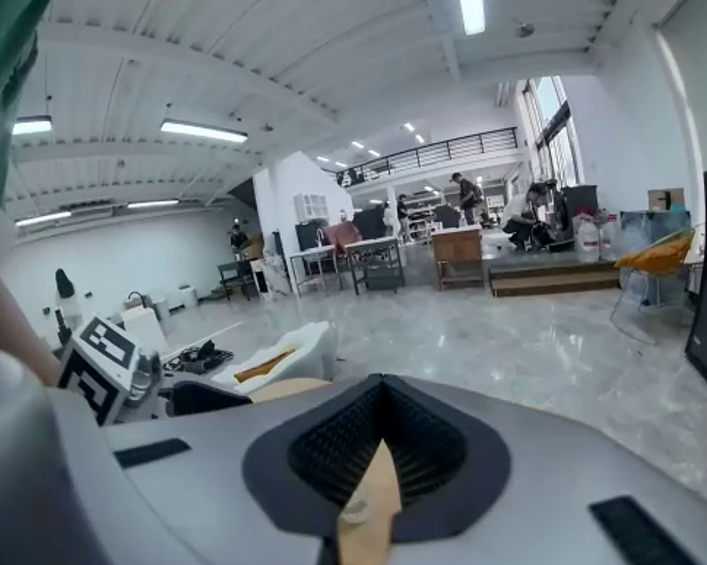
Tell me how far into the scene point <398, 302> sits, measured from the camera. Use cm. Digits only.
271.8

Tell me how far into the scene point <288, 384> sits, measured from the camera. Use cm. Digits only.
77.4

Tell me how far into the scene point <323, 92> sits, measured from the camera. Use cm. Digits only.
243.6

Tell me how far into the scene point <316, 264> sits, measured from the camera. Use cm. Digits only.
439.6

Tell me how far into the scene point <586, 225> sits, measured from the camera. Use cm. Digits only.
171.2

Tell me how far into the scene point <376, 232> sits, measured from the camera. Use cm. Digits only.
381.4

